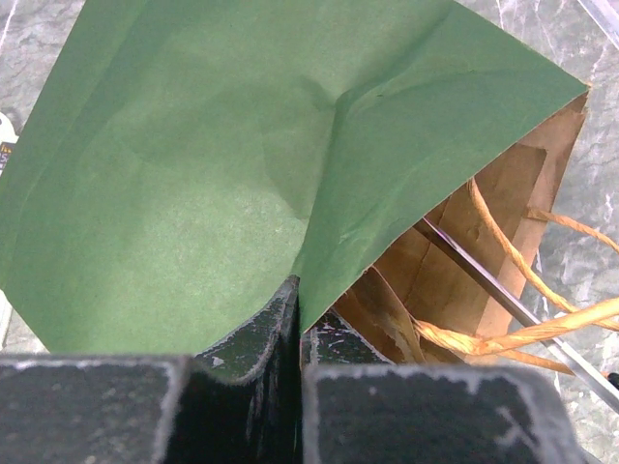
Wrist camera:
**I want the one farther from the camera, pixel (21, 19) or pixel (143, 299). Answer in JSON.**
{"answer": "pixel (21, 19)"}

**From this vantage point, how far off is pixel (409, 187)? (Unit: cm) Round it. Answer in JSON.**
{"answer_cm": 12}

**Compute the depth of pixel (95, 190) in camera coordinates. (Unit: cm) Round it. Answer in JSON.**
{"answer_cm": 22}

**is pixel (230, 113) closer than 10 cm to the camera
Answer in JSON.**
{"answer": false}

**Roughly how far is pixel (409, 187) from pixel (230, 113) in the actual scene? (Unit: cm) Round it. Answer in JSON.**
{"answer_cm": 12}

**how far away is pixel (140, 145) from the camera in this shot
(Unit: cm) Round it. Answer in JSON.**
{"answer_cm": 22}

